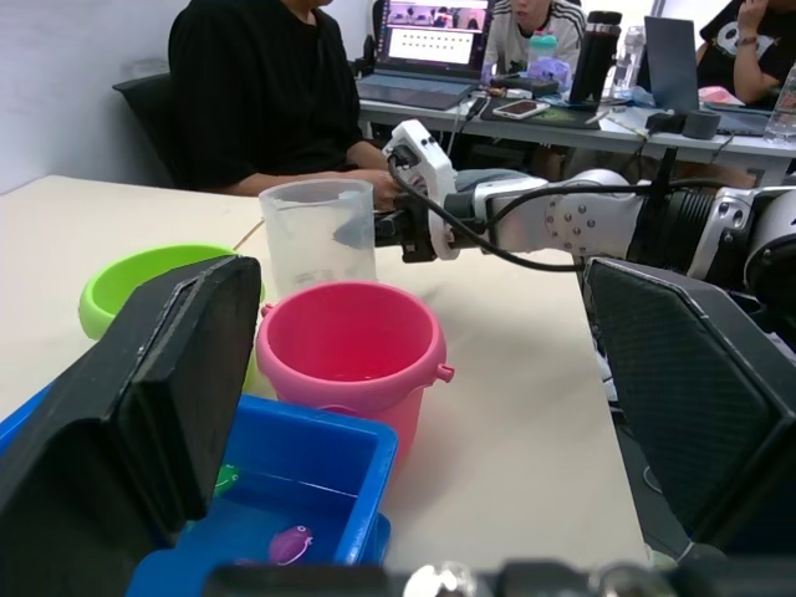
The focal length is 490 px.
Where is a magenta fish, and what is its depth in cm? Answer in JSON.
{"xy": [291, 544], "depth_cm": 25.5}
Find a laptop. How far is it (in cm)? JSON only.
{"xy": [432, 44], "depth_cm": 128.2}
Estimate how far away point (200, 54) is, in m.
0.841
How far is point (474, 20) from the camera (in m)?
1.218
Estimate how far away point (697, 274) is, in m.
0.315
